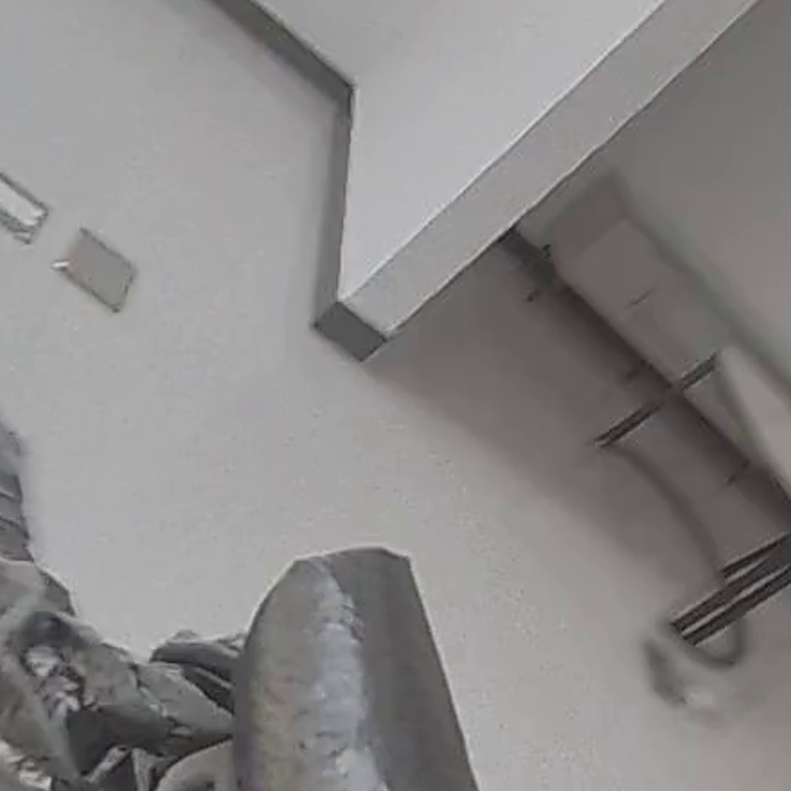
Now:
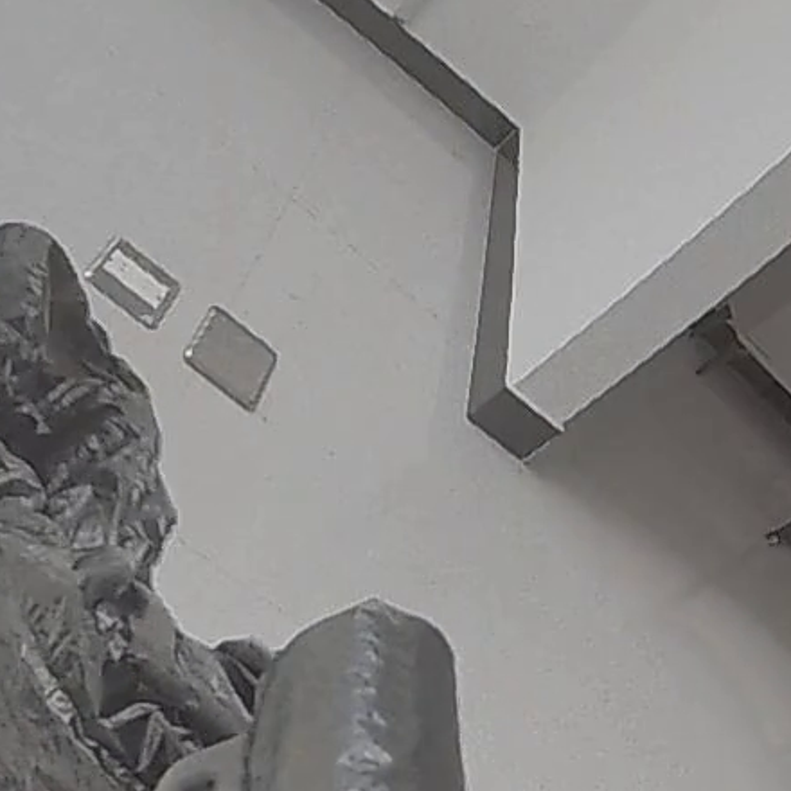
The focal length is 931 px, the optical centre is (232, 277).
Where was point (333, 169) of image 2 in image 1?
[183, 116]
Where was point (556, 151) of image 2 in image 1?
[385, 100]
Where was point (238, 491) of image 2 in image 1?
[110, 389]
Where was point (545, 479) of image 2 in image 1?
[386, 385]
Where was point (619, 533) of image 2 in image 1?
[449, 430]
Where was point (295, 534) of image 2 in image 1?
[158, 414]
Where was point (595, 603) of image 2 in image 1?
[429, 485]
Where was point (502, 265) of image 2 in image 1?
[338, 200]
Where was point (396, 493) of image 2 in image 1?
[245, 386]
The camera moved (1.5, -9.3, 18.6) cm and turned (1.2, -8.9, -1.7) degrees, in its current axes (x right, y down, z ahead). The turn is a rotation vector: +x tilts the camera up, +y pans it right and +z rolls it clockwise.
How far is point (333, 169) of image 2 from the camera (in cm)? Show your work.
In image 1: (183, 116)
Lens distortion: small
Without the rotation = (183, 116) rotated by (-1.2, 8.9, 1.7) degrees = (332, 136)
Disparity in y = 136 - 169 = -33 px
Pixels from centre = 136 - 277 = -141 px
Depth = (focal length × move down - pixels from centre × move ahead) / disparity = (931 × (-9.3) - (-141) × 18.6) / (-33) = (-8658.3 - (-2622.6)) / (-33) = -6035.7 / (-33) = 182.9 cm
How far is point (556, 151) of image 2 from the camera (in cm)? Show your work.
In image 1: (385, 100)
Lens distortion: too large to triangulate
Estimated depth ≈ 210.2 cm
